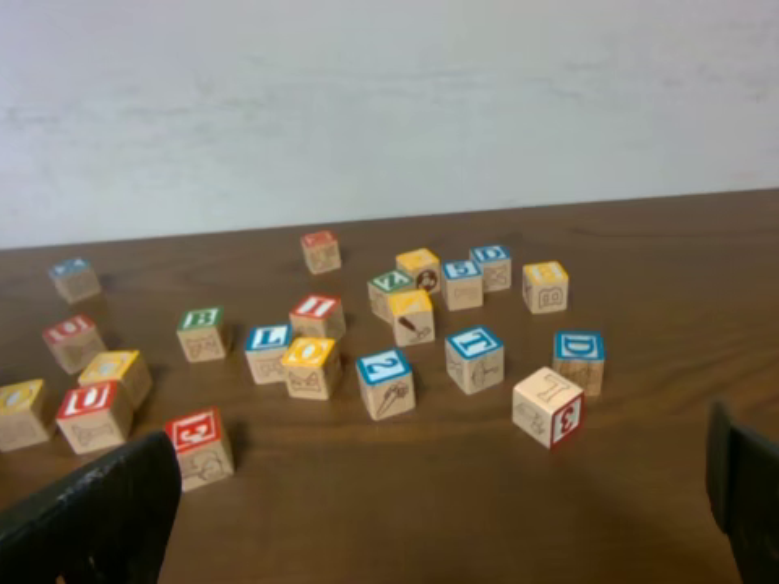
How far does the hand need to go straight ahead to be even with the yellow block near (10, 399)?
19.8 centimeters.
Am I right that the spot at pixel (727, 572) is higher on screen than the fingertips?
No.
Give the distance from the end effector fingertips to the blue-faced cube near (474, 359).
24.7 centimeters.
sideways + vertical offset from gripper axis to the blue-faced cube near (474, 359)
Right 2.1 centimeters; down 11.1 centimeters.
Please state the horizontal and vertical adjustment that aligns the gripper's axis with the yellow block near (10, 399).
Left 27.4 centimeters; down 13.0 centimeters.
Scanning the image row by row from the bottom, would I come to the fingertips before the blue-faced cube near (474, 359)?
Yes.
